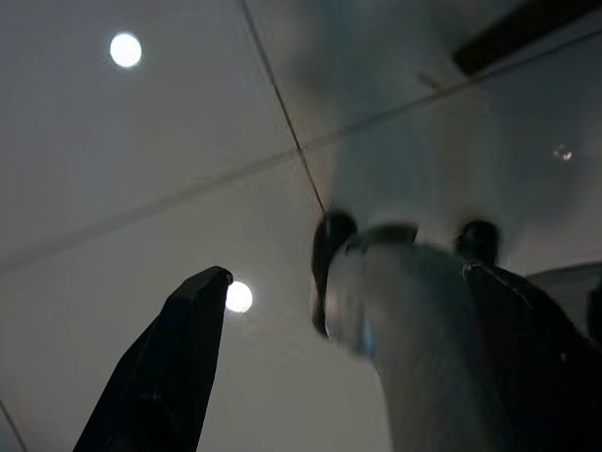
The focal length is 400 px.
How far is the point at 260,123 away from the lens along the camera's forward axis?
635 millimetres

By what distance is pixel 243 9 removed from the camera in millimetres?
617

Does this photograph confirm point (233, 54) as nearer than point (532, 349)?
No

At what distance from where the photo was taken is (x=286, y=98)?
2.082 ft

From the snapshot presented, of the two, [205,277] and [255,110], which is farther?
[255,110]

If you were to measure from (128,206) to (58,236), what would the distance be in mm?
126

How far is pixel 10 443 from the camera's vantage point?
0.682 m

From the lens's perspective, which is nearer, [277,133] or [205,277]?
[205,277]

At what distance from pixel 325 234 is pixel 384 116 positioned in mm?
211

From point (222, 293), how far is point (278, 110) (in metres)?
0.564

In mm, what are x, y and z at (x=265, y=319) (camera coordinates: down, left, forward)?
(154, 57, 661)

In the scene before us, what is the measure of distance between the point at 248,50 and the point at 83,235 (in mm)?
397

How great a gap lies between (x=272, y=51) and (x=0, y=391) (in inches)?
28.09

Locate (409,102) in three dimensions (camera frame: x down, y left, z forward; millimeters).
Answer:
(-198, -175, 641)

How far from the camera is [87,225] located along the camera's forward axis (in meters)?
0.653

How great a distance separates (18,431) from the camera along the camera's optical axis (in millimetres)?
683

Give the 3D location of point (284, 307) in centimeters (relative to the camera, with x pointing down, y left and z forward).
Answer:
(13.5, 2.6, 66.2)

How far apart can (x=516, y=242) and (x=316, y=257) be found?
34.0 cm

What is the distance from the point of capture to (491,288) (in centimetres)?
10.0

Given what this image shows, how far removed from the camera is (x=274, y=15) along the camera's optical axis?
0.624 m

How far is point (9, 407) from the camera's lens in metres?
0.679
